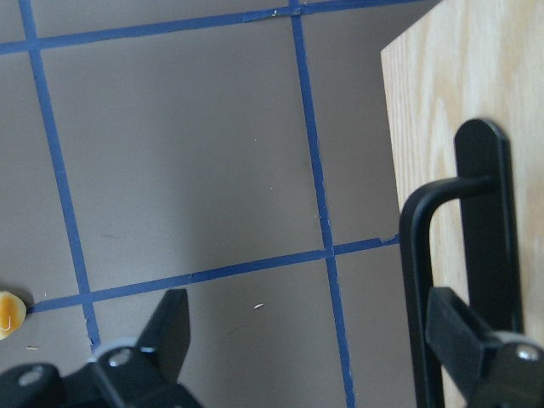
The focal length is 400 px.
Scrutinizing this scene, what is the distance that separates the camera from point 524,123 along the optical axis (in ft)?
0.566

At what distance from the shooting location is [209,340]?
15.54 inches

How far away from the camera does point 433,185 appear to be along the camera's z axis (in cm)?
17.0

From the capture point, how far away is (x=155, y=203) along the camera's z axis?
0.378m

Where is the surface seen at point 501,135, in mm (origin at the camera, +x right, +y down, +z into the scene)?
(102, -31, 182)

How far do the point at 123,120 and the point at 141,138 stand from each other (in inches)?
0.89

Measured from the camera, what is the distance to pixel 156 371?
0.099 m

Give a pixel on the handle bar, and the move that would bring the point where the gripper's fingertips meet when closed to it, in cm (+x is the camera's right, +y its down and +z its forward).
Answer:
[416,280], offset (4.3, -0.8, -0.2)

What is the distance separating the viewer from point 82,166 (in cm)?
36.8

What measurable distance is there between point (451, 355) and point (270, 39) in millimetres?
330

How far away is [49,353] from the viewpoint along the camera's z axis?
1.243 feet

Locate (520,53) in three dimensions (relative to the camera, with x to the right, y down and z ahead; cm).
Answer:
(10.3, -6.4, 16.9)

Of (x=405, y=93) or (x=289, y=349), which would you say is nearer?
(x=405, y=93)

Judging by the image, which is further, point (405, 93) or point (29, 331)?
point (29, 331)

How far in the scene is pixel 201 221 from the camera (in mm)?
384

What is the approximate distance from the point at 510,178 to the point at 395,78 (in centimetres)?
11.8

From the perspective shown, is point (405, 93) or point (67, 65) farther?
point (67, 65)

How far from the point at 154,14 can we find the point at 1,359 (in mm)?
355
